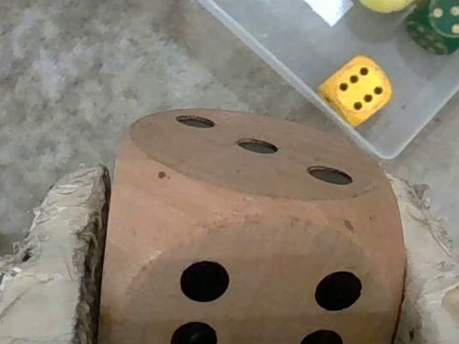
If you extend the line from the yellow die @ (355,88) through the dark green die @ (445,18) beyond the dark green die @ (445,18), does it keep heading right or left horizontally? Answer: Right.
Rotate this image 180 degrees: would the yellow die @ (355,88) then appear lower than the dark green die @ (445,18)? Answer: No.
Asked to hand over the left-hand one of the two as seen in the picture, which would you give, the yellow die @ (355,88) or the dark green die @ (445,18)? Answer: The yellow die.
